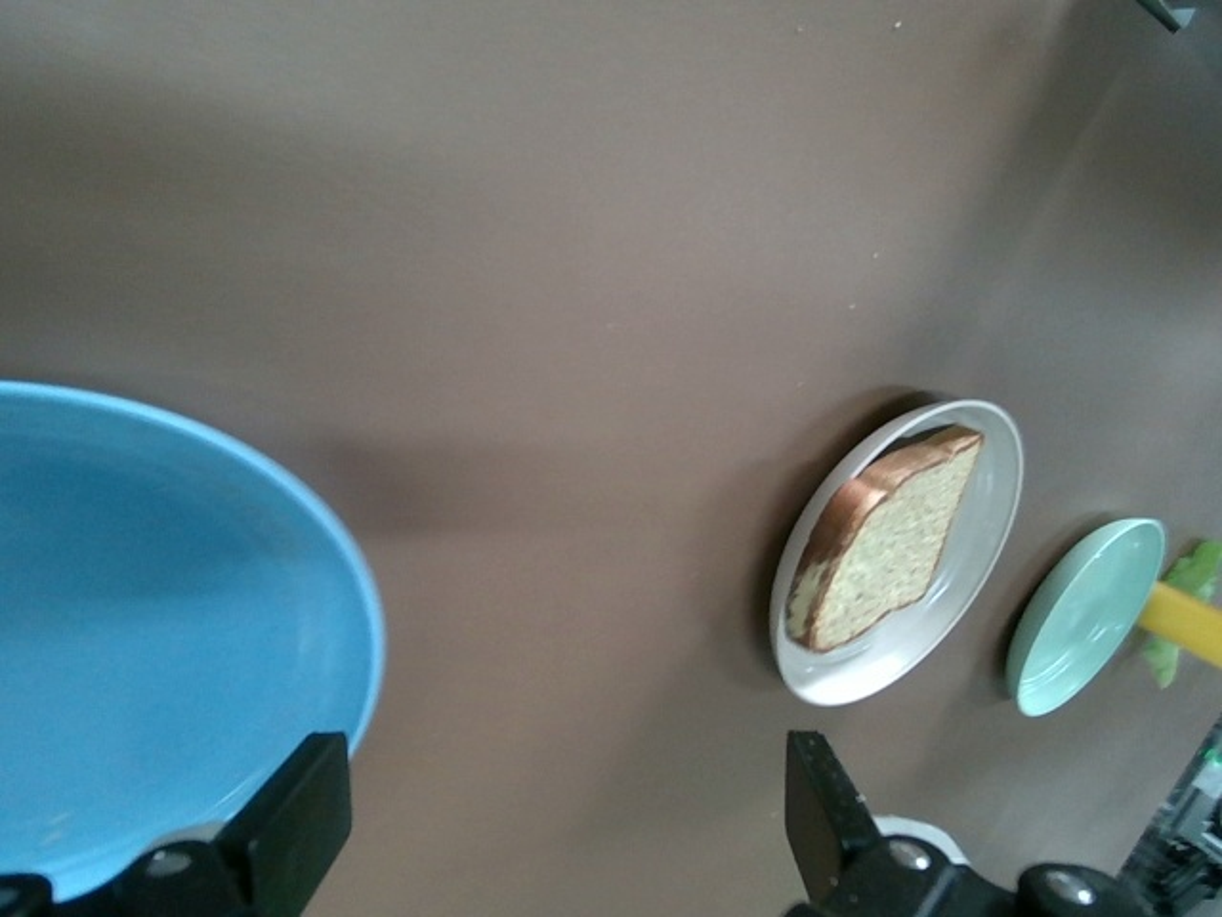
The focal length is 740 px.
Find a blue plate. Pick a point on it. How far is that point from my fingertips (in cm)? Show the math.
Where the fingertips would meet: pixel (571, 746), depth ≈ 16.4 cm
Blue plate: pixel (1083, 610), depth ≈ 66.1 cm
Forward = object depth - fingertip depth = 66.1 - 16.4 = 49.7 cm
Right of the fingertips ≈ 43.0 cm
Down from the fingertips ≈ 6.7 cm
Distance = sqrt(forward^2 + right^2 + down^2) = sqrt(49.7^2 + 43.0^2 + 6.7^2) = 66.1 cm
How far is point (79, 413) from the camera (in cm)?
18.1
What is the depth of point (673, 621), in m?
0.37
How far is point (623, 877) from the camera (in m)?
0.45
